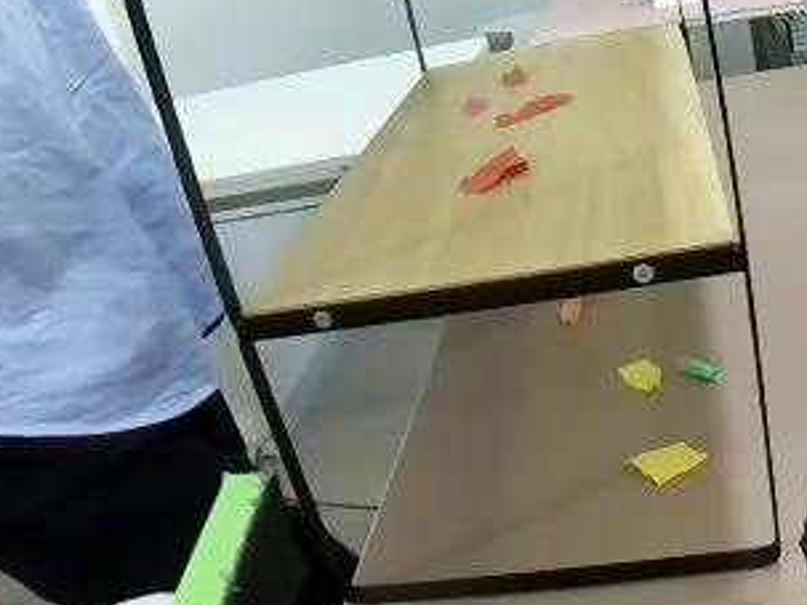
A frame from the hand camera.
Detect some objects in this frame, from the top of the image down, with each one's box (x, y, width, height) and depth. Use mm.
red paper scrap: [461, 147, 69, 48]; 472 mm
yellow paper scrap: [629, 442, 79, 43]; 483 mm

